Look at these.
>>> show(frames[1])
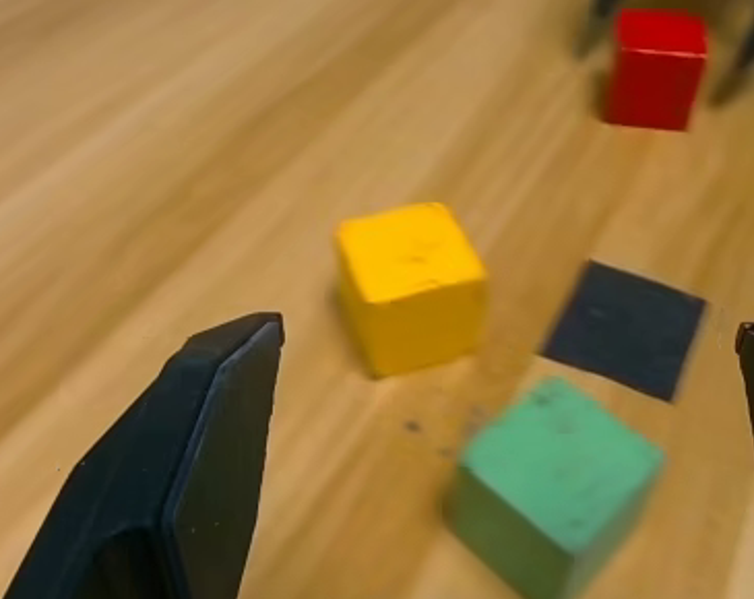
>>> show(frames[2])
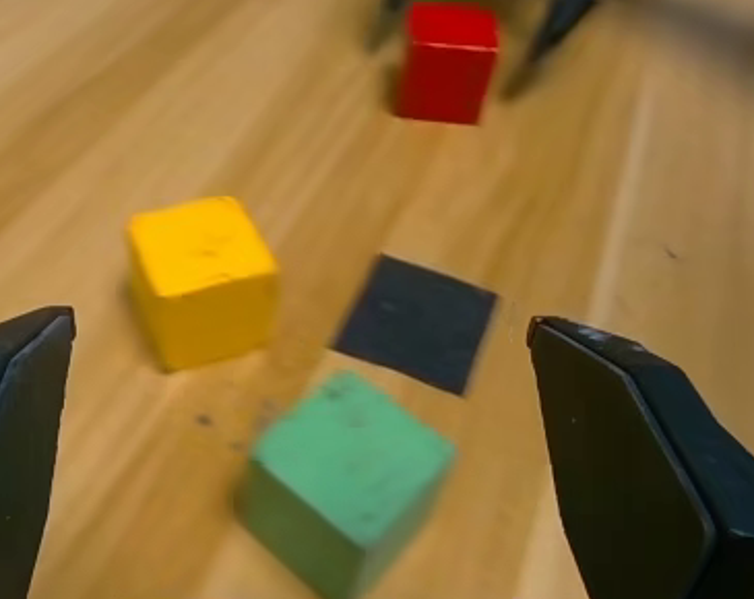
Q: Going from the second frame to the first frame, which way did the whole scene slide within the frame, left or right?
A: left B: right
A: B
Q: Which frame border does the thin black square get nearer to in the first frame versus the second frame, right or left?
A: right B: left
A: A
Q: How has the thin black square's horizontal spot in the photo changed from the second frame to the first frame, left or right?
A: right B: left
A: A
